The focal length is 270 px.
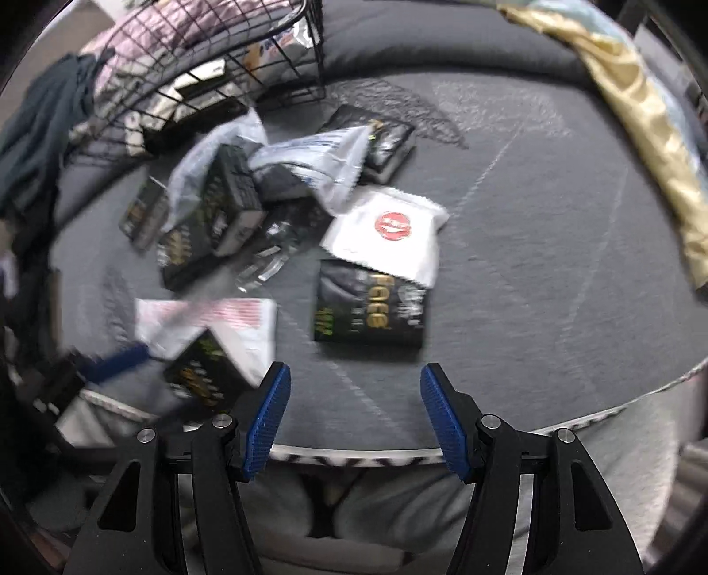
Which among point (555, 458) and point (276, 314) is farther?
point (276, 314)

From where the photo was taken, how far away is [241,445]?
0.215 feet

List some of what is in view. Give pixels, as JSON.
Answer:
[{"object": "wire basket", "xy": [248, 75]}, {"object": "grey table mat", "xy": [531, 248]}]

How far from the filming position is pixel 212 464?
5.4 cm

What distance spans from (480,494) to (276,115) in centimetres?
25.6

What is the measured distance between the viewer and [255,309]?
0.527 feet

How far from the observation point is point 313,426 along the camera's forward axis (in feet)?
0.488

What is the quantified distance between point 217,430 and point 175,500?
2.7 centimetres

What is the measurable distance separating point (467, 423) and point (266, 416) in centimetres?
6.5

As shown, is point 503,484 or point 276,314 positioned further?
point 276,314

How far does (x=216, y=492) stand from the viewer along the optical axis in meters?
0.046

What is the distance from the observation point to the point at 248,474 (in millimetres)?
58

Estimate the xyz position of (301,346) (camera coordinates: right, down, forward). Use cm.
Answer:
(-3.0, 2.8, 15.6)

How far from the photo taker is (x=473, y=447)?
0.065m

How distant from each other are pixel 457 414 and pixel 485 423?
0.034ft

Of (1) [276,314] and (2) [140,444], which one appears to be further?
(1) [276,314]

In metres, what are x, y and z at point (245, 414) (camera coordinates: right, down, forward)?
(-0.035, 0.038, 0.078)

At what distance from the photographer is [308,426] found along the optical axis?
0.490ft
